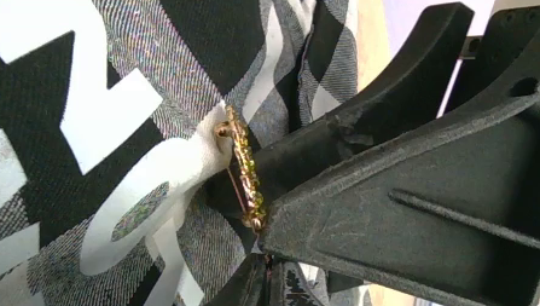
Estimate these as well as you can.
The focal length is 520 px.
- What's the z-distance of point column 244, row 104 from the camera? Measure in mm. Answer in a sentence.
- The depth of point column 244, row 104 is 189 millimetres.
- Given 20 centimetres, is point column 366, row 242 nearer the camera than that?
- Yes.
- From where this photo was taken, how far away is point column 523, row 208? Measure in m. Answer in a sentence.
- Seen from the camera, point column 523, row 208 lies at a depth of 0.147 metres.
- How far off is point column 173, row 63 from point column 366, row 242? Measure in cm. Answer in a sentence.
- Point column 366, row 242 and point column 173, row 63 sit about 7.1 centimetres from each other.
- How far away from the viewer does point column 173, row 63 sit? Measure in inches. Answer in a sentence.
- Point column 173, row 63 lies at roughly 5.7 inches from the camera.
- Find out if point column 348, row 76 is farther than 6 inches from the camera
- Yes.
